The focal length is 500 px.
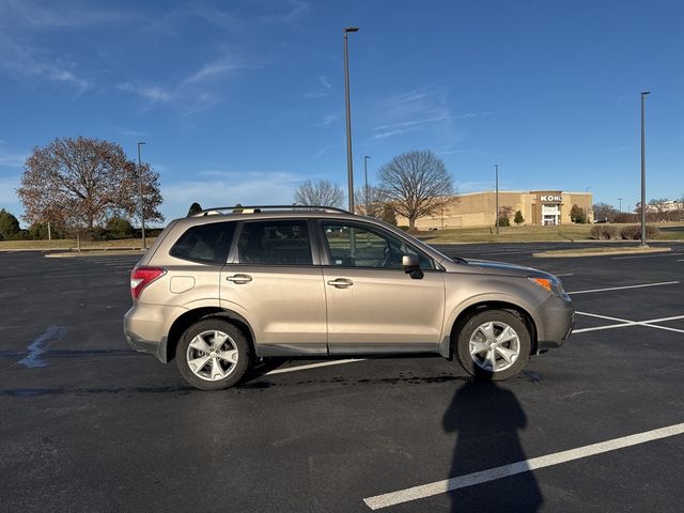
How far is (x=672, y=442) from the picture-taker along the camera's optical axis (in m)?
3.65

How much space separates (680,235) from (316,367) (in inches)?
1923

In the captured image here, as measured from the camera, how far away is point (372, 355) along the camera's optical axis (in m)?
5.02

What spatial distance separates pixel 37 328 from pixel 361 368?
20.8 feet

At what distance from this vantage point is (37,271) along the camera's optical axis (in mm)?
22672

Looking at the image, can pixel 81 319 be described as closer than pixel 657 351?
No

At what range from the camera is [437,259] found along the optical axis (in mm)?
5090

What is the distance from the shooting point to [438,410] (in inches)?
173

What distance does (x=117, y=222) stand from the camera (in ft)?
209

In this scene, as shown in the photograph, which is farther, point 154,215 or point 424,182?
point 424,182

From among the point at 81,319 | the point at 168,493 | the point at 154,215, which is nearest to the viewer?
the point at 168,493

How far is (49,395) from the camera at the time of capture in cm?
505

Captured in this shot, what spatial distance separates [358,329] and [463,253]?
2475 cm

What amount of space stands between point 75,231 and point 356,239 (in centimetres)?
5407

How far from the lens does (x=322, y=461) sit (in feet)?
11.6

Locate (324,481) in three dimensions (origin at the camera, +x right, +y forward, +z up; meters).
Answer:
(-0.12, 3.24, -1.47)

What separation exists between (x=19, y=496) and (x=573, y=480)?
138 inches

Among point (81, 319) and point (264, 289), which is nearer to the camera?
point (264, 289)

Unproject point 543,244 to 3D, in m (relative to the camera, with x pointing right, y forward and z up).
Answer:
(16.48, 40.66, 1.01)

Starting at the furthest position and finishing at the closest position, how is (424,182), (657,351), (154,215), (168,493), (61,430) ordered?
(424,182), (154,215), (657,351), (61,430), (168,493)

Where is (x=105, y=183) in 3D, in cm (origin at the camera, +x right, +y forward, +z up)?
(-2443, 5128, 755)

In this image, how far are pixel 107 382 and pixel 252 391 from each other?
1754 millimetres

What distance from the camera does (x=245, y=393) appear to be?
4945mm
